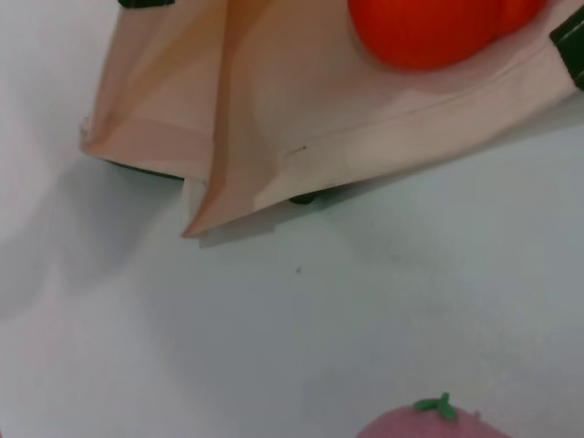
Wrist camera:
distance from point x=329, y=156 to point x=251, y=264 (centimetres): 7.3
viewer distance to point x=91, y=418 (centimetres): 31.8
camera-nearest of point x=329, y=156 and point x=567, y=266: point x=567, y=266
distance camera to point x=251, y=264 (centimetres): 30.4
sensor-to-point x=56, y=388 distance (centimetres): 33.8
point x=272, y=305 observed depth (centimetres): 28.9
